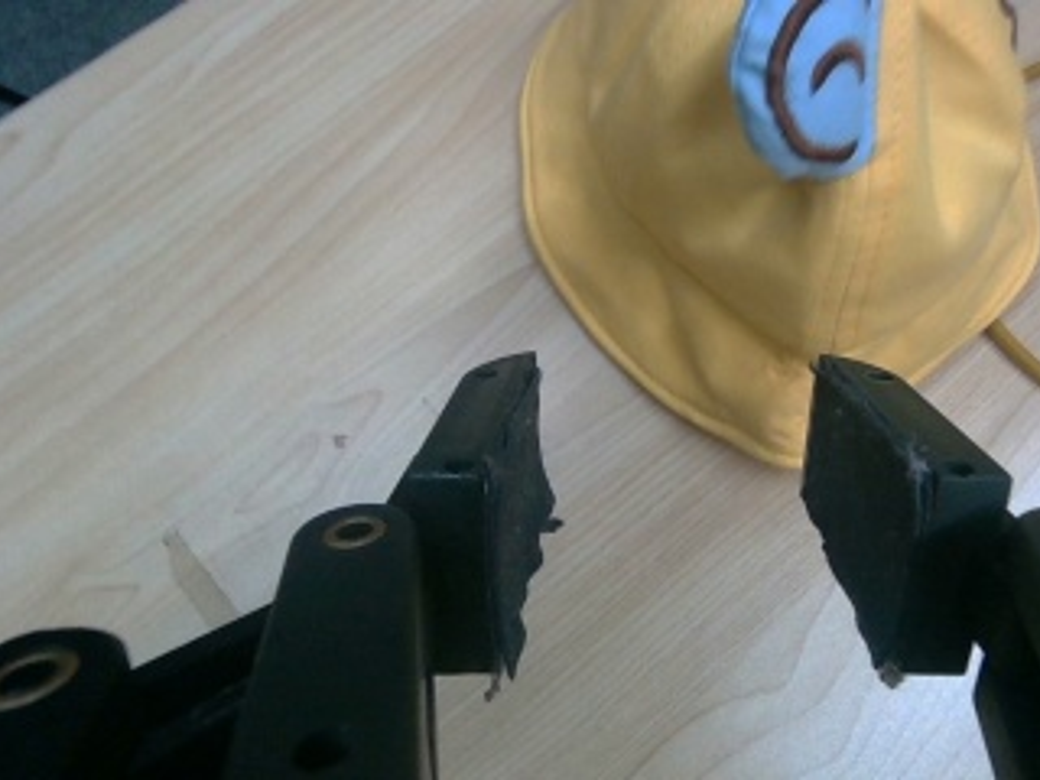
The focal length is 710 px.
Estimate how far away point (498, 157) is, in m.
0.276
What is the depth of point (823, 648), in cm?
22.0
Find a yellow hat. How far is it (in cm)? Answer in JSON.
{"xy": [755, 242], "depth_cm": 18.2}
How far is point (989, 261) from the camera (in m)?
0.224
